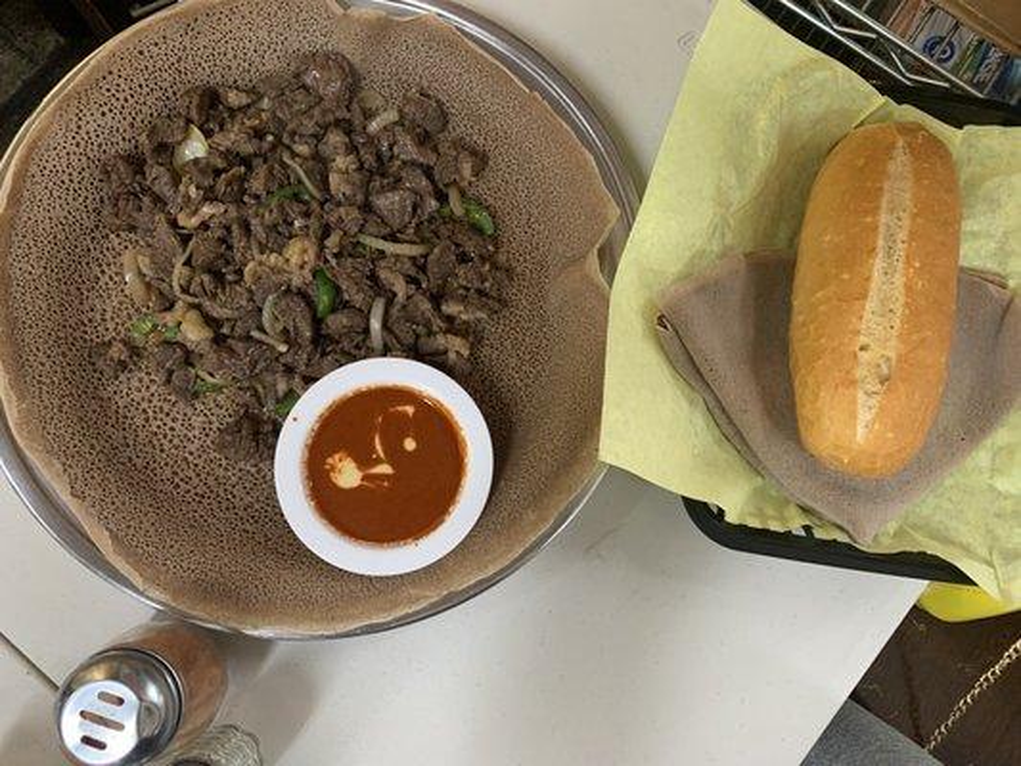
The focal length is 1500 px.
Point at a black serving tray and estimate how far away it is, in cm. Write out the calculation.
Pixel: (805, 540)
Opposite edges: (822, 563), (891, 87)
Size in pixels = sqrt((891 - 822)^2 + (563 - 87)^2) = 481 px
Real size: about 23.1 cm
Distance = focal length * real size / size in pixels = 1500 * 23.1 / 481 = 72.0 cm
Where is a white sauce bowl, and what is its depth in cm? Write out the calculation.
Pixel: (368, 550)
Opposite edges: (303, 542), (466, 391)
Size in pixels = sqrt((466 - 303)^2 + (542 - 391)^2) = 222 px
Real size: about 10.3 cm
Distance = focal length * real size / size in pixels = 1500 * 10.3 / 222 = 69.6 cm
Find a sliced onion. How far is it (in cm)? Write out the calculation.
Pixel: (393, 246)
Opposite edges: (355, 238), (430, 249)
Size in pixels = sqrt((430 - 355)^2 + (249 - 238)^2) = 76 px
Real size: about 3.7 cm
Distance = focal length * real size / size in pixels = 1500 * 3.7 / 76 = 73.0 cm
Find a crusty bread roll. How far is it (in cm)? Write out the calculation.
Pixel: (876, 299)
Opposite edges: (857, 472), (895, 123)
Size in pixels = sqrt((895 - 857)^2 + (472 - 123)^2) = 351 px
Real size: about 14.8 cm
Distance = focal length * real size / size in pixels = 1500 * 14.8 / 351 = 63.2 cm
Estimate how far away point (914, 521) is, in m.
0.710
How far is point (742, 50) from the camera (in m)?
0.668
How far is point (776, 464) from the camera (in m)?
0.675
